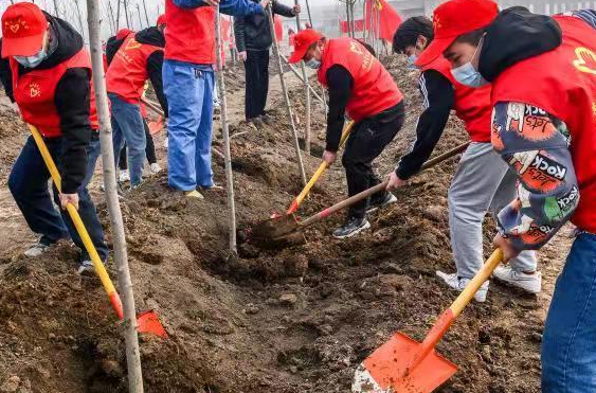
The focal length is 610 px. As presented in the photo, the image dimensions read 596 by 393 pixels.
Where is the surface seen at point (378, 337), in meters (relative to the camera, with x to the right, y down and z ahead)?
(0.39, 0.68, 3.03)

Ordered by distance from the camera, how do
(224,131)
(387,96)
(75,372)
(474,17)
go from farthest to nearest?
(387,96)
(224,131)
(75,372)
(474,17)

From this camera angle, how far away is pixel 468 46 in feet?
7.80

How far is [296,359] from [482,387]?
903 mm

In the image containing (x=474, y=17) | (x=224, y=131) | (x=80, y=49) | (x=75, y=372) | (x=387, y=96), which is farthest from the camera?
(x=387, y=96)

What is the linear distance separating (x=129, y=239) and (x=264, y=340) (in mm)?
1168

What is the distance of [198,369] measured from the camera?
112 inches

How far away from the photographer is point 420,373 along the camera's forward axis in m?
2.65

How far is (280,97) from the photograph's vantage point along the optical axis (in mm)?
14897

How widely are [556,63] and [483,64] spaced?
0.21m

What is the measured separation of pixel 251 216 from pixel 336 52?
1601mm

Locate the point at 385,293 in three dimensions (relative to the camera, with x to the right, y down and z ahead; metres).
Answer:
(0.49, 0.55, 3.51)

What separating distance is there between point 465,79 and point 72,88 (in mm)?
2012

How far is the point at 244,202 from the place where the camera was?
5478mm

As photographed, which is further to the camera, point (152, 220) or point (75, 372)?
point (152, 220)

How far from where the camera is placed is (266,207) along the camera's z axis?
5622 mm

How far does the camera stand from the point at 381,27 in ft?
39.2

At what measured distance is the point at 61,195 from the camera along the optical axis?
3.06 meters

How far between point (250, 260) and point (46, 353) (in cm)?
190

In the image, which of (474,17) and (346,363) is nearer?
(474,17)

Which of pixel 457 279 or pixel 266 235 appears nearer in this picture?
pixel 457 279

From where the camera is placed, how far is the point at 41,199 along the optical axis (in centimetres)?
382

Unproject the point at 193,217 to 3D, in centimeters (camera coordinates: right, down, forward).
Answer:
(-84, 17, 486)
